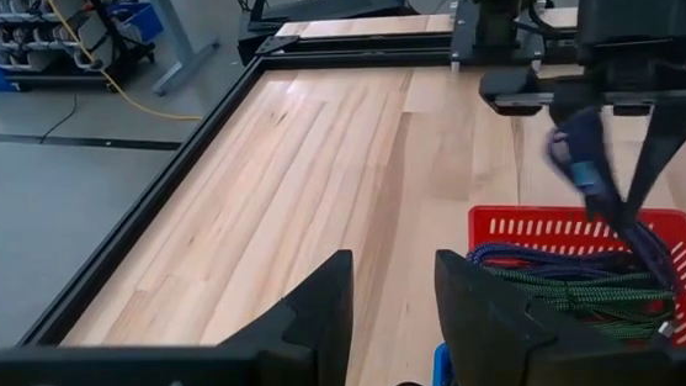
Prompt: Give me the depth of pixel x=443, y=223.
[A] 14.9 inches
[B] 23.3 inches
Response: A

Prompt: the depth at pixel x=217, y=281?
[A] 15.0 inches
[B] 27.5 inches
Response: A

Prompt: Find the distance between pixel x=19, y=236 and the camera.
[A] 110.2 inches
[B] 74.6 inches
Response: B

